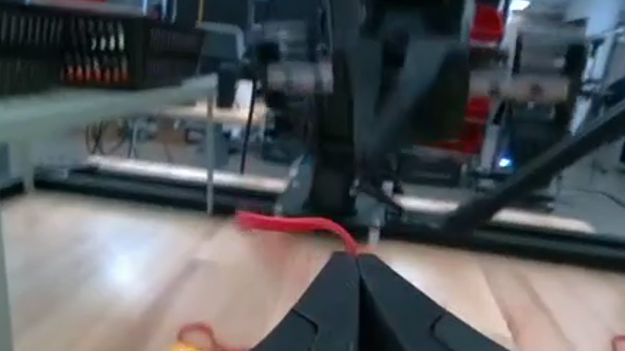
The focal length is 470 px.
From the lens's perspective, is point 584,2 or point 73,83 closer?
point 73,83

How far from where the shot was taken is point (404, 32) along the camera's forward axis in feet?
0.86

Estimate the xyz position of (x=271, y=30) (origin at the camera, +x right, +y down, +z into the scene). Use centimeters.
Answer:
(-2.5, -8.8, 28.8)

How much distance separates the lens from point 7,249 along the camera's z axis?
41.1 cm

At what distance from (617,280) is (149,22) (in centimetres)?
50.1

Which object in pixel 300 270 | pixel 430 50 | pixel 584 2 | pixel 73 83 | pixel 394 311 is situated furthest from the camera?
pixel 584 2

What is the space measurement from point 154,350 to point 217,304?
0.227 ft

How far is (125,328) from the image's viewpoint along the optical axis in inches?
12.38

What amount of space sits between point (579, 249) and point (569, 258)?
0.052 ft

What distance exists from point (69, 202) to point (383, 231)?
0.36 m

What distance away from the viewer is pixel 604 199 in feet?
11.29

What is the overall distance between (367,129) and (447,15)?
3.87 inches

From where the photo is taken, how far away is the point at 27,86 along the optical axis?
0.939 feet

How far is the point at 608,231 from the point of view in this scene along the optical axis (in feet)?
1.84

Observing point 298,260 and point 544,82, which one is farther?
point 298,260

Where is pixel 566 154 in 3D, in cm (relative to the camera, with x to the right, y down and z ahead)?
(26.2, -2.2, 47.6)

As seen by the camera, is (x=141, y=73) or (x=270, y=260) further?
(x=270, y=260)

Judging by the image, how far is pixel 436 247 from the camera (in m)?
0.51

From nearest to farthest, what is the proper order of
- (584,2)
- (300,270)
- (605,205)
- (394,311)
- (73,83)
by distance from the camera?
1. (394,311)
2. (73,83)
3. (300,270)
4. (605,205)
5. (584,2)

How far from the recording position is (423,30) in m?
0.26

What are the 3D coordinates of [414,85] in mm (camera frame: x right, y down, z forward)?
(51, -45, 234)

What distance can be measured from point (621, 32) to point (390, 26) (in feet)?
14.59

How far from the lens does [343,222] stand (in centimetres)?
50.9
